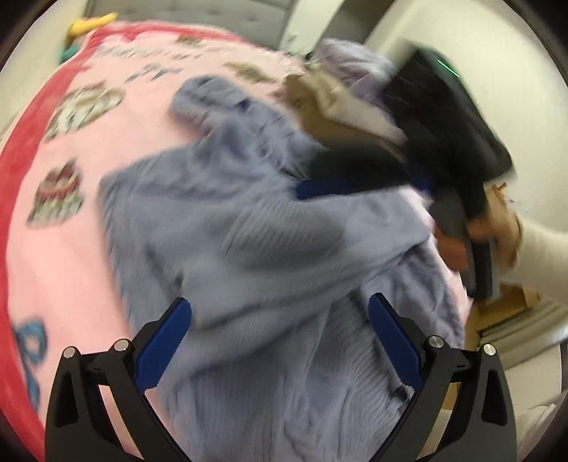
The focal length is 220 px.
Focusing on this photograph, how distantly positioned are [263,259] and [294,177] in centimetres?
16.7

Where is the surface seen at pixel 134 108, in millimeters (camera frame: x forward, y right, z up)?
(288, -277, 244)

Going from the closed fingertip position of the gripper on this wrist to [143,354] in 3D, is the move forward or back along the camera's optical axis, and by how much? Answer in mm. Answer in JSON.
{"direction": "back", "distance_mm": 71}

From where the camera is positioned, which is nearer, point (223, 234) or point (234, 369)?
point (234, 369)

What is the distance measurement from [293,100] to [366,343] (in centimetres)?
56.6

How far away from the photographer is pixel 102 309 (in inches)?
5.47

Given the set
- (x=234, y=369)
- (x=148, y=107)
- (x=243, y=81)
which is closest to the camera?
(x=234, y=369)

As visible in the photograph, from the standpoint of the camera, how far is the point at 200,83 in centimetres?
34.8

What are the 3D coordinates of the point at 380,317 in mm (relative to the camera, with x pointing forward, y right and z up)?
(93, 48, -39)

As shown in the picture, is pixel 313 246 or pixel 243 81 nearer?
pixel 313 246

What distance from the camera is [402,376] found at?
0.06 metres

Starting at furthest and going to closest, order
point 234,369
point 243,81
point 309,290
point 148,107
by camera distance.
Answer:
point 243,81 > point 148,107 > point 309,290 > point 234,369

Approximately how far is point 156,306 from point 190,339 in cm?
3.9

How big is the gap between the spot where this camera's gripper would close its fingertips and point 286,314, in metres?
0.06

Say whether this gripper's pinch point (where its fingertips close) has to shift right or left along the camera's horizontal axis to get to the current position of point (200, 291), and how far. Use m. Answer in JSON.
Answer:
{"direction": "left", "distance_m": 0.066}

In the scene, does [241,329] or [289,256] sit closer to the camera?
[241,329]

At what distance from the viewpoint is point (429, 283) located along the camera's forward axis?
0.959ft

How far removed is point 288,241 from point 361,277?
3.83 inches

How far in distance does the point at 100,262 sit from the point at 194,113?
25.2cm

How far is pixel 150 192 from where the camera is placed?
19.7 cm

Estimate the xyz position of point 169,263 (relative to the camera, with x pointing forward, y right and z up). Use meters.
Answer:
(0.171, -0.097, -0.023)

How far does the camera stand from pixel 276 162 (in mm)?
329

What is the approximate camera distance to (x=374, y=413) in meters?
0.17

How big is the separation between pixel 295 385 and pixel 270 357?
0.04m

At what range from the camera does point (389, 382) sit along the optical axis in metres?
0.20

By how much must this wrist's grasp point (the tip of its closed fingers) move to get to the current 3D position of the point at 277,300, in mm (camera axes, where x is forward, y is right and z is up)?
(51, -2, -19)

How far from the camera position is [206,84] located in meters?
0.35
